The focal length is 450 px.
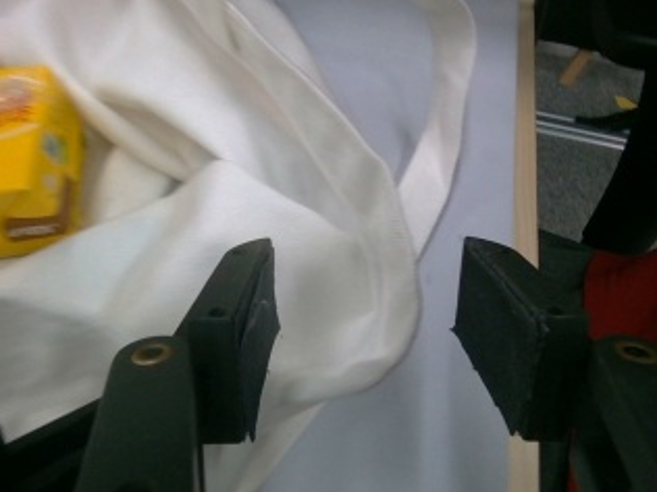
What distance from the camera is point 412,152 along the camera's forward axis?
233 millimetres

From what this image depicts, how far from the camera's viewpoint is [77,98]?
0.623 feet

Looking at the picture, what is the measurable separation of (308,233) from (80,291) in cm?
8.5

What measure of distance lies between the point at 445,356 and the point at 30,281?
159 mm

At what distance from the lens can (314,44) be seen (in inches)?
10.69

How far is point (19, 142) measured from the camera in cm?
15.7

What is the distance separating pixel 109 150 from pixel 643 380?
0.212 metres

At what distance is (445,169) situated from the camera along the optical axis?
23.0 centimetres

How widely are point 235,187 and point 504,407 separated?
0.123 m

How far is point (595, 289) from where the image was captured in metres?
0.277

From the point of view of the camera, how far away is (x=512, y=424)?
8.0 cm

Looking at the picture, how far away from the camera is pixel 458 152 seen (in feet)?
0.777

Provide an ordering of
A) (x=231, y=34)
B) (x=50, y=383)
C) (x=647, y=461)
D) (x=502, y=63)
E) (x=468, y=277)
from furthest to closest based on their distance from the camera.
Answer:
(x=502, y=63), (x=231, y=34), (x=50, y=383), (x=468, y=277), (x=647, y=461)

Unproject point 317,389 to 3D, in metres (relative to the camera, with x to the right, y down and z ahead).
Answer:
(-0.004, 0.050, 0.158)

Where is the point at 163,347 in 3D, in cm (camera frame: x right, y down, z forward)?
(-2.6, 1.6, 7.0)

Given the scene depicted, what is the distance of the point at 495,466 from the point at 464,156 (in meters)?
0.147

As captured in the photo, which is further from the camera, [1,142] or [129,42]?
[129,42]

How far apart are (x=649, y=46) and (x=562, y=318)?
10.83 inches

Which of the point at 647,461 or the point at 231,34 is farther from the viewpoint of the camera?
the point at 231,34

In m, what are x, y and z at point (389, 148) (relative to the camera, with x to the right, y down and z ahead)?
(0.032, -0.050, 0.233)

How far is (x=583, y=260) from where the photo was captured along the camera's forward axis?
11.88 inches

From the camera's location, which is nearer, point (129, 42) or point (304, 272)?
point (304, 272)

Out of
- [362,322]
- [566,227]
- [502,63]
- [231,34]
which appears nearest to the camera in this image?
[362,322]
